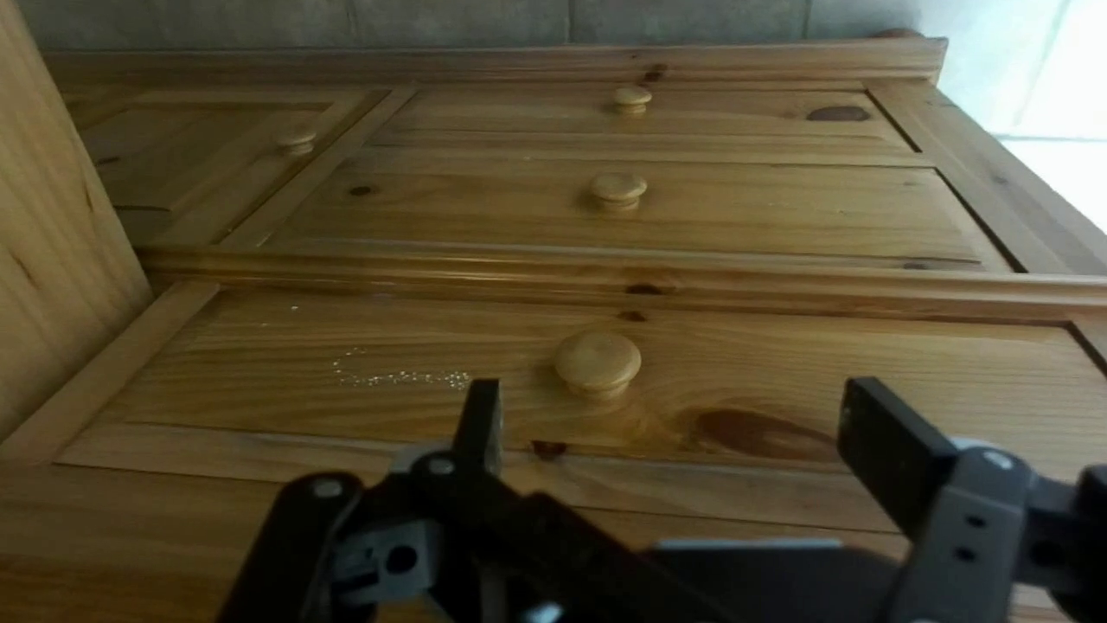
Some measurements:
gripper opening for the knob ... 0.04 metres
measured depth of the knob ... 0.32 metres
